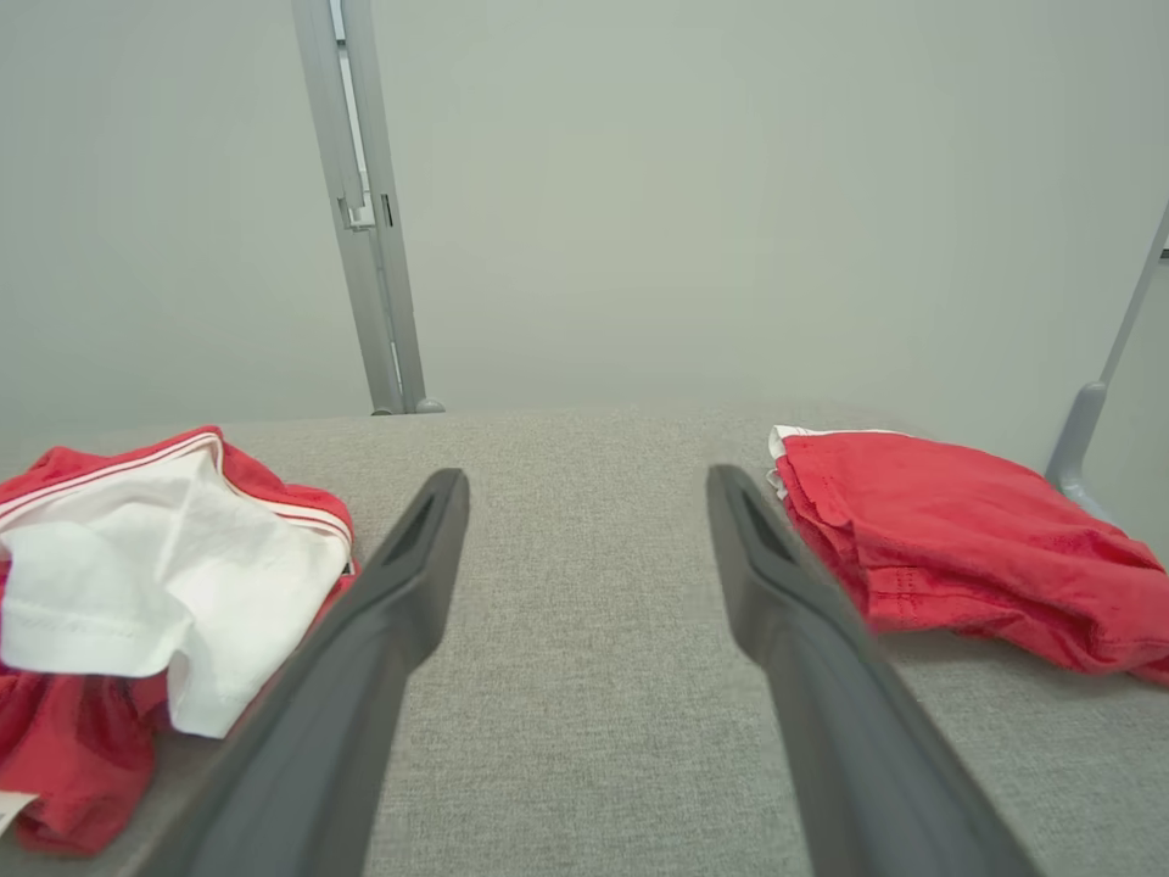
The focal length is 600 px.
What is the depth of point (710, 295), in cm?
71.7
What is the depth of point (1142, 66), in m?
0.616
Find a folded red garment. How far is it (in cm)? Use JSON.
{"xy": [993, 559], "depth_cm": 24.1}
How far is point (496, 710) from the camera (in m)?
0.229
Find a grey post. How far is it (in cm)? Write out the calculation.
Position in the image: (362, 249)
Opposite edges: (331, 212), (396, 200)
Size in the image = √((396 − 331)² + (212 − 200)²) = 66 px
Real size ≈ 7.3 cm
Distance = focal length × real size ÷ size in the image = 600 × 7.3 ÷ 66 = 66.4 cm
